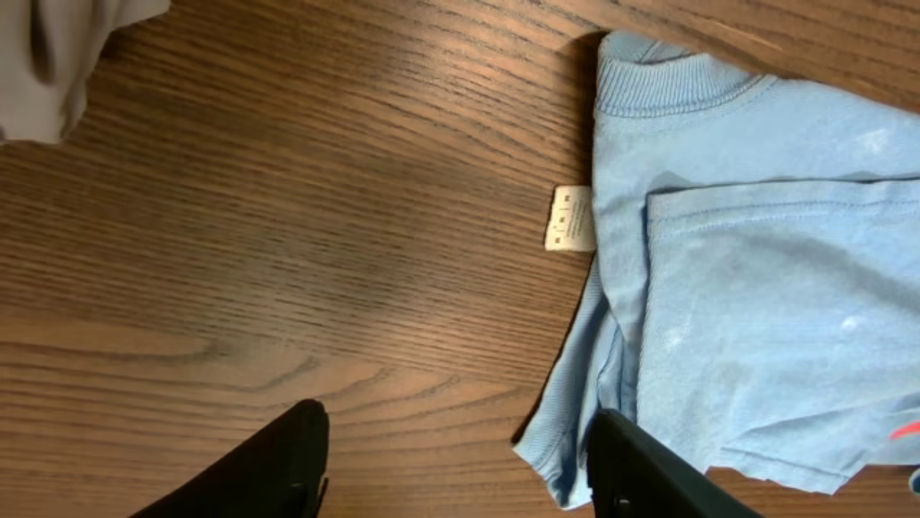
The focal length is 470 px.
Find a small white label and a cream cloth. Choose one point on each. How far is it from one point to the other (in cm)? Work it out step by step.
Small white label: pixel (571, 220), depth ~ 18.4 cm
Cream cloth: pixel (59, 58), depth ~ 9.8 cm
Offset across the image ~ 13.1 cm
Depth offset = 18.4 - 9.8 = 8.6 cm
Distance = sqrt(offset across the image**2 + depth offset**2) = sqrt(13.1**2 + 8.6**2) = 15.7 cm
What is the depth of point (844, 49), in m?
0.171
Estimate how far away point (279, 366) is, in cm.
19.3
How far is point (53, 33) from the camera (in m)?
0.097
